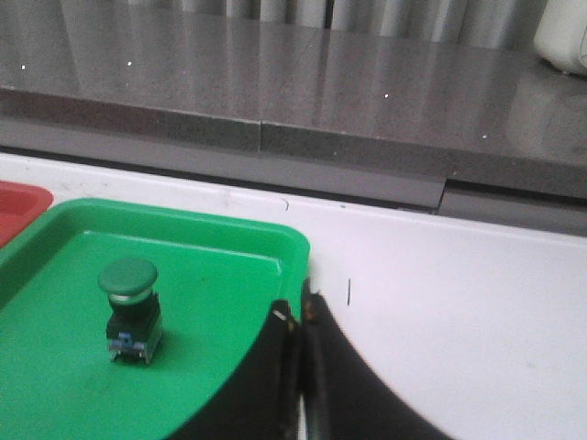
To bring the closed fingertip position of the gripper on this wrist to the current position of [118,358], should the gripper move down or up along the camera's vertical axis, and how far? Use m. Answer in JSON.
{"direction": "down", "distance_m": 0.077}

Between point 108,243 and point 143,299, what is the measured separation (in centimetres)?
16.9

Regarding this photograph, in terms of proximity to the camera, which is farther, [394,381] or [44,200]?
[44,200]

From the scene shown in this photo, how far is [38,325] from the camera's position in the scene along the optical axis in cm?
35.0

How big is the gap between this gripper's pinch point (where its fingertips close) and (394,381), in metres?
0.259

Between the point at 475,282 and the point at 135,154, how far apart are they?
1.406ft

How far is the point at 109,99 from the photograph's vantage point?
1.779 feet

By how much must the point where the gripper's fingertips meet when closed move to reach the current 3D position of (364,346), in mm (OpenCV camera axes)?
(57, 80, 254)

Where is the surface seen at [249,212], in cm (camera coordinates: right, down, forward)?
(-4.9, 0.3, 52.7)

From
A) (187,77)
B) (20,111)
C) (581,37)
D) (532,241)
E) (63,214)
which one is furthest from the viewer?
(581,37)

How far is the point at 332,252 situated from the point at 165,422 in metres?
0.236

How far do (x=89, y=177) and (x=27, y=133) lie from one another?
10.8 cm

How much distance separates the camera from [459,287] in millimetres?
442

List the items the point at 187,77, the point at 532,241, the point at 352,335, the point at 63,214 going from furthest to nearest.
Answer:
the point at 187,77
the point at 532,241
the point at 63,214
the point at 352,335

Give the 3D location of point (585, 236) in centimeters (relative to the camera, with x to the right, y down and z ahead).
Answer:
(35.4, 3.2, 54.6)

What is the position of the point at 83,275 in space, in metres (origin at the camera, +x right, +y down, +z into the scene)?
(-0.185, 0.059, 0.406)

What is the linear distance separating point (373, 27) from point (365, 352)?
36.33 inches

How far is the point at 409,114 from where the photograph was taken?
1.937 feet

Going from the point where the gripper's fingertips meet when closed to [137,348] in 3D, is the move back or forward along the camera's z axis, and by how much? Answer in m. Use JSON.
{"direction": "forward", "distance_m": 0.202}

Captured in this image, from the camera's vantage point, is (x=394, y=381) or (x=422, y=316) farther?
(x=422, y=316)

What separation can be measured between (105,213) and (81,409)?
0.212 meters

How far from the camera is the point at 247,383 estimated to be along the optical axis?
0.076 meters

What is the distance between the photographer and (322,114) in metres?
0.561

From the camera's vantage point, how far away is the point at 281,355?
85 mm

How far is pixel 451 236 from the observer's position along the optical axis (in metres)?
0.517

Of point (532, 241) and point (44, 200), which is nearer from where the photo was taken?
point (44, 200)

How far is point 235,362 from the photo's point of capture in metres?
0.342
